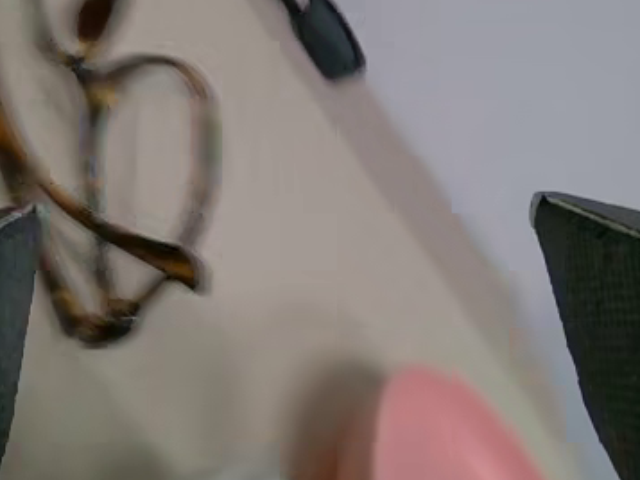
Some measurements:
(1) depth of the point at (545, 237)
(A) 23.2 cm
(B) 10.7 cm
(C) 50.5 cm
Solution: B
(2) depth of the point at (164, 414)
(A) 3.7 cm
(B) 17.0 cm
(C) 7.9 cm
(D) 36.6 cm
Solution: B
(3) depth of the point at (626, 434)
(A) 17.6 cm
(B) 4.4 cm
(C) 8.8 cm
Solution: C
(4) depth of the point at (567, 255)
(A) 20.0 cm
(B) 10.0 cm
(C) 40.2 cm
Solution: B
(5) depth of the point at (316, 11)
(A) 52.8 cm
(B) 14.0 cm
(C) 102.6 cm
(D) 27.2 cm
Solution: A
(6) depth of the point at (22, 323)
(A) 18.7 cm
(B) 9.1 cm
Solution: B
